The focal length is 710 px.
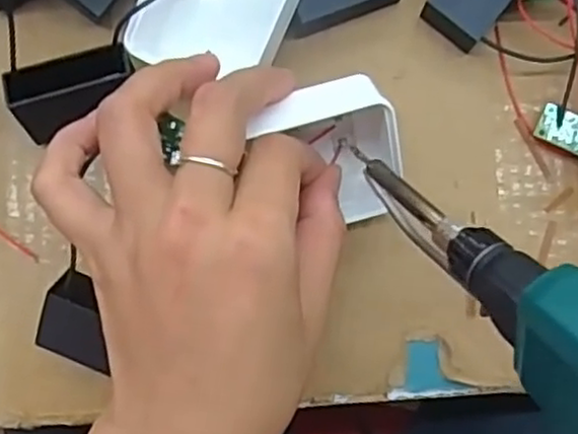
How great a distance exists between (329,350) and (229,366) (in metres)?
0.087

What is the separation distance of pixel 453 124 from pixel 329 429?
1.041 ft

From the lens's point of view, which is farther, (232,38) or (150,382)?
(232,38)

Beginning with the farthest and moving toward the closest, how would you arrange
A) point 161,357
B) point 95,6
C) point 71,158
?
point 95,6
point 71,158
point 161,357

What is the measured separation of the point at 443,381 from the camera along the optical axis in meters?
0.303

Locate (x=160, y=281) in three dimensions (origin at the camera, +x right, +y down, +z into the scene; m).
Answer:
(-0.039, 0.020, 0.225)

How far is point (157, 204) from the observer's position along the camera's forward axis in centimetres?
23.1

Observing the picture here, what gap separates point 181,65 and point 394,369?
15.3 centimetres

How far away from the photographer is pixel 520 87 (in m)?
0.315

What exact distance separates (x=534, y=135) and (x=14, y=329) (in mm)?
235

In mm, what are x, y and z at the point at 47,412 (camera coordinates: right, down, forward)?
(-98, 79, 301)

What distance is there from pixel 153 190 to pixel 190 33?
0.111 metres

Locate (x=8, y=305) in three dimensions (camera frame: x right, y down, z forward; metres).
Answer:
(-0.114, 0.036, 0.303)

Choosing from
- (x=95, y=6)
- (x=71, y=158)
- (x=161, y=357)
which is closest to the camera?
(x=161, y=357)

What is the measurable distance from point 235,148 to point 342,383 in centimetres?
12.0

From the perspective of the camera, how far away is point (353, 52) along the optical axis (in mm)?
318

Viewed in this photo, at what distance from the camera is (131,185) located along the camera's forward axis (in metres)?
0.232

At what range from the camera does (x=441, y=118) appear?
0.314 metres

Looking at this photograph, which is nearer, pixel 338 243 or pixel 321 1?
pixel 338 243

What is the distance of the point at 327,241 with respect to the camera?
0.271 metres

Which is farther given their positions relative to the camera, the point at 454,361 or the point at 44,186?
the point at 454,361

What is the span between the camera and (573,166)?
1.018ft

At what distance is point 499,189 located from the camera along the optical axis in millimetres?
310
